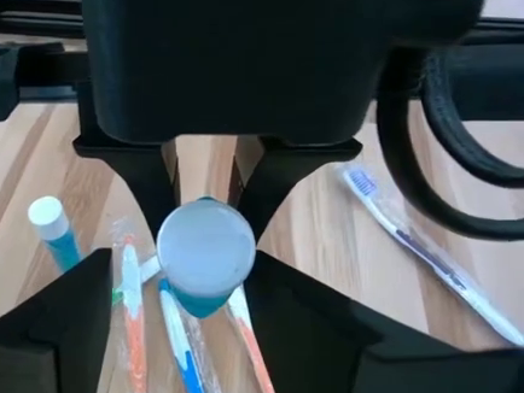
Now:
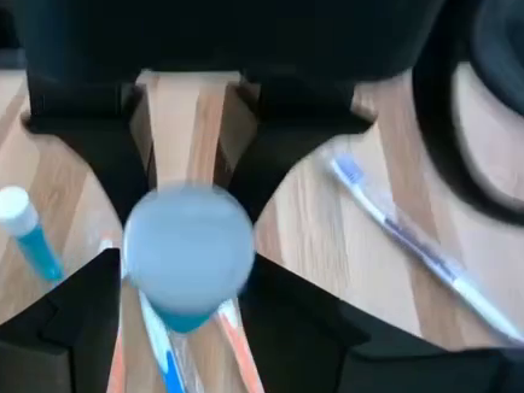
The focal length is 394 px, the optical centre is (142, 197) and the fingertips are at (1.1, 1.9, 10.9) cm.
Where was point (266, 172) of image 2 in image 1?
[272, 189]
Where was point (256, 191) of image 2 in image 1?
[263, 204]
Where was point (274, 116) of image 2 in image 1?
[277, 146]
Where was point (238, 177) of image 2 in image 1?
[248, 192]
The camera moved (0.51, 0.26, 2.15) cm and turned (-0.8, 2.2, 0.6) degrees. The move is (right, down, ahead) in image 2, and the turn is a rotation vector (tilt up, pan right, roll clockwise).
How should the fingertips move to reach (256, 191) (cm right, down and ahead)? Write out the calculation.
Same point in image 1: (263, 204)
Lens distortion: small
Corrected for the turn = (263, 204) rotated by (0.8, -2.2, -0.6) degrees = (247, 197)
Disparity in x = 247 - 256 = -9 px, too small to triangulate
Depth by eye ≈ 11.4 cm
Right of the camera = (x - centre x) · depth / focal length = (256 - 142) · 11.4 / 394 = 3.3 cm
Down from the camera = (y - centre y) · depth / focal length = (191 - 197) · 11.4 / 394 = -0.2 cm
From the fingertips = (right, down, depth) - fingertips = (3.3, -0.2, 11.4) - (1.1, 1.9, 10.9) = (2.2, -2.1, 0.5) cm
Would closing now pinch that exact spot? maybe
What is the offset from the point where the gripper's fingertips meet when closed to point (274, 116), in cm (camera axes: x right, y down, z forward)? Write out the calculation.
Same point in image 1: (277, 146)
Lens distortion: small
Corrected for the turn = (277, 146) rotated by (0.8, -2.2, -0.6) degrees = (260, 140)
Disparity in y = 140 - 116 = 24 px
Pixels from centre = 140 - 197 = -57 px
Depth = (focal length · move down - pixels from centre · move ahead) / disparity = (394 · 0.26 - (-57) · 2.15) / 24 = (102.44 - (-122.55)) / 24 = 224.99 / 24 = 9.4 cm
Right of the camera = (x - centre x) · depth / focal length = (274 - 142) · 9.4 / 394 = 3.1 cm
Down from the camera = (y - centre y) · depth / focal length = (116 - 197) · 9.4 / 394 = -1.9 cm
From the fingertips = (right, down, depth) - fingertips = (3.1, -1.9, 9.4) - (1.1, 1.9, 10.9) = (2.0, -3.8, -1.5) cm
Would closing now pinch that exact spot? no
